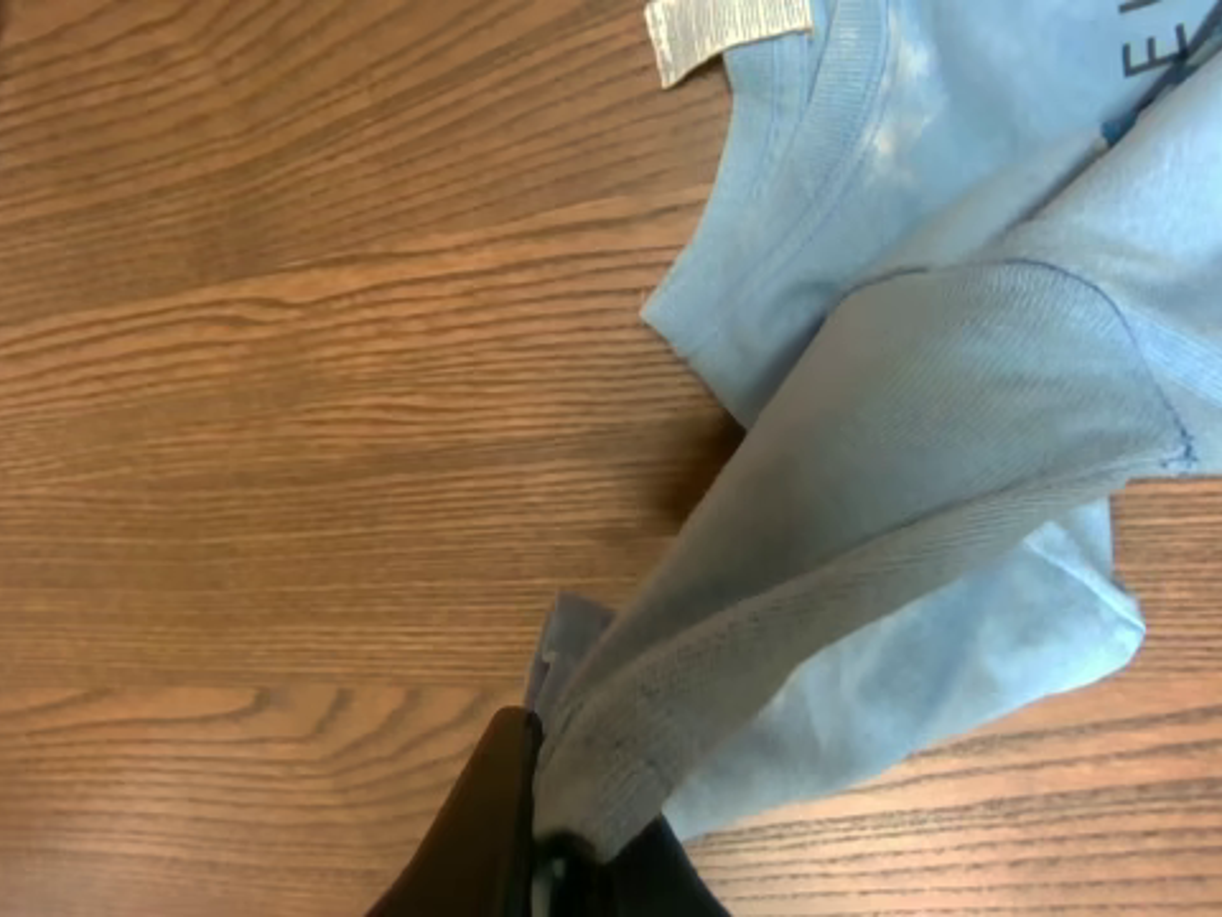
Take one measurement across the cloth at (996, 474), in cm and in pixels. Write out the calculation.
True size ≈ 13.1 cm
Edges: (853, 285), (1129, 648)
Size in pixels = √((1129 − 853)² + (648 − 285)²) = 456 px
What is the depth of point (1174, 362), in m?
0.21
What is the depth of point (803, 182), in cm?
24.5
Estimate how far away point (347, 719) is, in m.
0.33
